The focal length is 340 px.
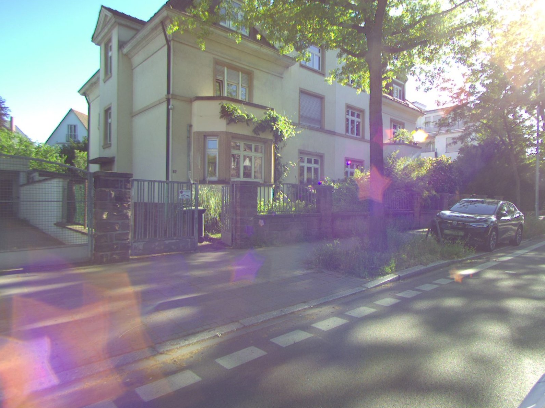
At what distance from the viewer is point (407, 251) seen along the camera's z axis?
25.9ft

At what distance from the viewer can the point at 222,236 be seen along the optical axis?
34.0 ft

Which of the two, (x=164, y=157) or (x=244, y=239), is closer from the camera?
(x=244, y=239)

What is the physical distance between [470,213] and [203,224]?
8.87 metres

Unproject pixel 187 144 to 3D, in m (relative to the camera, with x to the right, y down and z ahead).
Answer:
(-3.35, -2.26, 13.65)

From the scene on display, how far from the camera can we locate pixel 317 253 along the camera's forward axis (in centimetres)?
774

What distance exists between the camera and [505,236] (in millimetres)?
11833

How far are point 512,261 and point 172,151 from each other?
11.6m

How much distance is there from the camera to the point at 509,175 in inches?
1024

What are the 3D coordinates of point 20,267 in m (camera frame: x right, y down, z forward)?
(-4.63, 1.12, 6.46)

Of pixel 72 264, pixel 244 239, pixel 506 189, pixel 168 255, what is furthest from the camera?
pixel 506 189

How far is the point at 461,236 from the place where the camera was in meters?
8.90

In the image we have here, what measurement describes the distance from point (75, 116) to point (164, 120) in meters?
49.3

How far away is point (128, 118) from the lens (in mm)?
16367

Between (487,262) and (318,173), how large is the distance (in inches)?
463

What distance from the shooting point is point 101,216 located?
276 inches

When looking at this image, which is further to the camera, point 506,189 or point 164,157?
point 506,189

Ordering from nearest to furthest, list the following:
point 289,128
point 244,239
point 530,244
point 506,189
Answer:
point 244,239
point 530,244
point 289,128
point 506,189

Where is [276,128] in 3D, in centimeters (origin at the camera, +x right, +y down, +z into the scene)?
(17, -314, 1460)

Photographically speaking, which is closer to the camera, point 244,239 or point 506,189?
point 244,239

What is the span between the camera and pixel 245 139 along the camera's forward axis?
14.2 meters

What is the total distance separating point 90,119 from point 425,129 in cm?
3596

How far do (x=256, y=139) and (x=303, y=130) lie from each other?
4.40 metres
